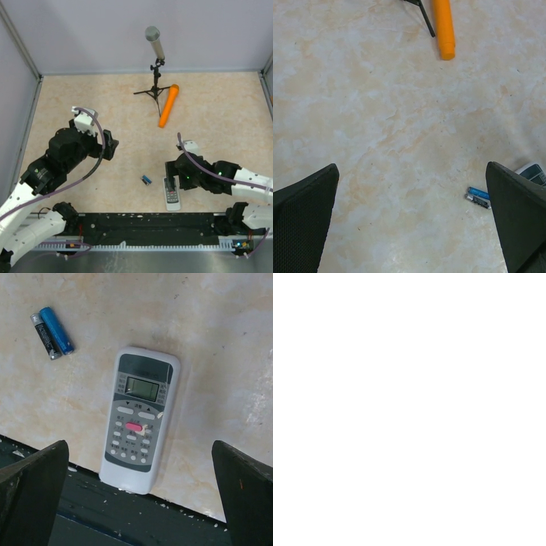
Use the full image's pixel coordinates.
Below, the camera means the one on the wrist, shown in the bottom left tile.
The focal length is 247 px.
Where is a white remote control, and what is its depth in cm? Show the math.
Pixel: (138, 421)
Endpoints: (109, 415), (167, 426)
Apparent span = √((167 - 109)² + (426 - 415)²) = 59 px
True span ≈ 5.2 cm
Depth = focal length · true span / apparent span = 247 · 5.2 / 59 = 21.8 cm
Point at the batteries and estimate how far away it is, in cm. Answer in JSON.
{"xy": [51, 332], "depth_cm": 21.7}
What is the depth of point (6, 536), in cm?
8.1
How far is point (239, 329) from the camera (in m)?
0.191
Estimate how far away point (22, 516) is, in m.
0.091
